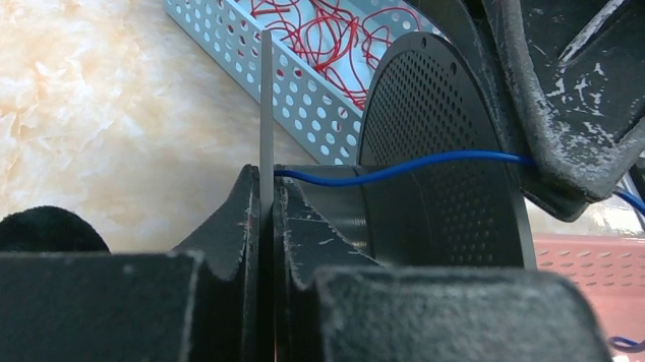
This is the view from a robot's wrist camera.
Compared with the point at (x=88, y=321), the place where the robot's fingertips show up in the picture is higher.
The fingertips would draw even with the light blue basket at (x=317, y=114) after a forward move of 5 inches.
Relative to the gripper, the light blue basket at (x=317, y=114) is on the right.
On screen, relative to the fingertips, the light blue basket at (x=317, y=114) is higher.
